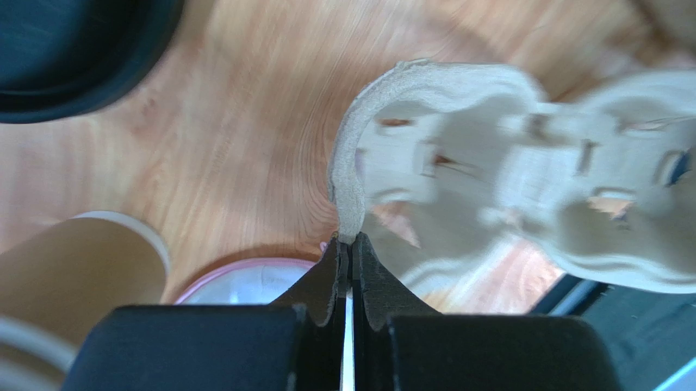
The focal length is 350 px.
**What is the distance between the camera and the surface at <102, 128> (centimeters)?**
17.2 centimeters

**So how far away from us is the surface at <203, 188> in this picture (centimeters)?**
19.0 centimeters

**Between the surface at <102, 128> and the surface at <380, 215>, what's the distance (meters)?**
0.146 meters

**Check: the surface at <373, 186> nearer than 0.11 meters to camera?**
no

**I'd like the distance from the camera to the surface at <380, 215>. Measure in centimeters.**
18.9 centimeters

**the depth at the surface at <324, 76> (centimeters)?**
17.1 centimeters

